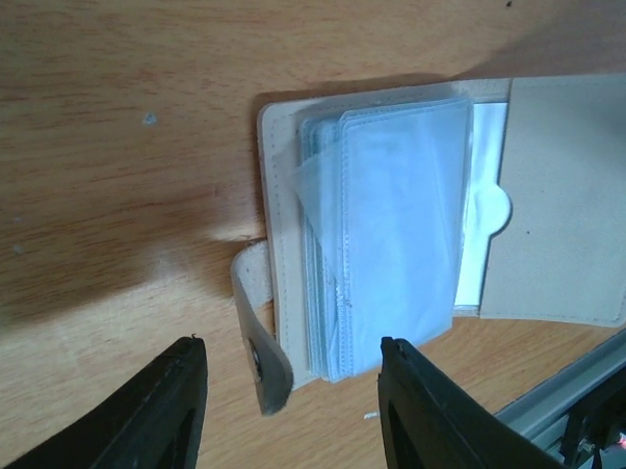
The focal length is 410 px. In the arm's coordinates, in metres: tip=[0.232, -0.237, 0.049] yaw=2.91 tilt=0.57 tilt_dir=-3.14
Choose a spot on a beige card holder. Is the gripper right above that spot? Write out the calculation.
Beige card holder: at (557, 258)
Going straight down, the gripper lands at: (226, 288)
Offset right in the image ≈ 0.130 m
Offset up in the image ≈ -0.006 m, ignoring height (the point only appears above the landing spot because of the viewpoint)
Image right, in the arm's axes = (cos(yaw), sin(yaw)) = (cos(2.91), sin(2.91)) = (-0.973, 0.230)
Image up, in the arm's axes = (-sin(yaw), cos(yaw)) = (-0.230, -0.973)
Move = offset right × image right + offset up × image up = 0.130 × (-0.973, 0.230) + (-0.006) × (-0.230, -0.973) = (-0.125, 0.036) m
New position = tip + move = (0.232, -0.237) + (-0.125, 0.036) = (0.107, -0.201) m
Length of the move = √((-0.125)² + 0.036²) = 0.130 m
Lined up (within 0.02 m)? 0.130 ≥ 0.02, so no
